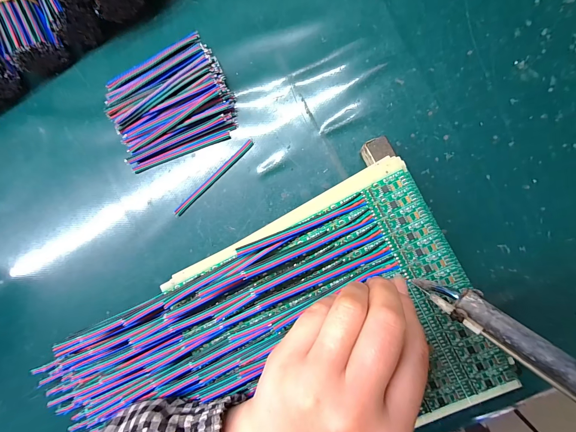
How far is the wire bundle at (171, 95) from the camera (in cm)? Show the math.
Edges: (107, 115), (222, 68)
Real size ≈ 11.0 cm
Size in the image = sqrt((222 - 107)^2 + (115 - 68)^2) = 124 px
Focal length ≈ 280 px
Depth = focal length * real size / size in the image = 280 * 11.0 / 124 = 24.8 cm
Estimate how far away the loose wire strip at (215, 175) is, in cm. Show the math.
Edges: (175, 215), (253, 141)
Real size ≈ 9.7 cm
Size in the image = sqrt((253 - 175)^2 + (215 - 141)^2) = 108 px
Depth = focal length * real size / size in the image = 280 * 9.7 / 108 = 25.1 cm
